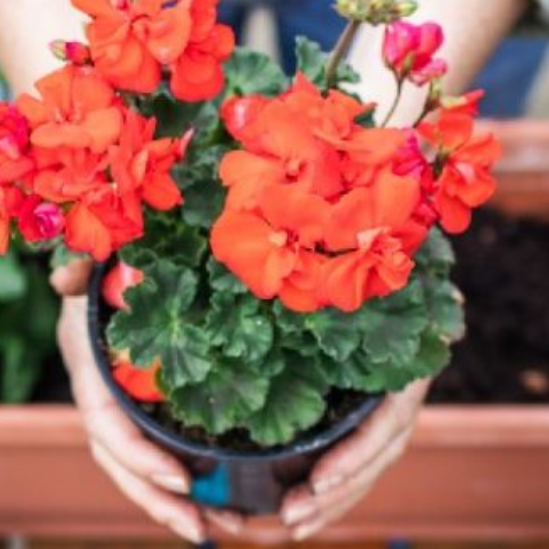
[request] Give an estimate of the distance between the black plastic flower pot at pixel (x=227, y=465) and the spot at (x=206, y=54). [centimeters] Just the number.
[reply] 18.3
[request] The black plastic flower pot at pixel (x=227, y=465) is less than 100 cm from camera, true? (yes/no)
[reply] yes
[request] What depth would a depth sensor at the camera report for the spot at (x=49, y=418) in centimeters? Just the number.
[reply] 95.7
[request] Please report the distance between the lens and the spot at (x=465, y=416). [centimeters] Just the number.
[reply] 95.6
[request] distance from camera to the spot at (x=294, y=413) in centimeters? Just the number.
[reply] 73.3
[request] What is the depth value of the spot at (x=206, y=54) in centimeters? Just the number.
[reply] 66.5
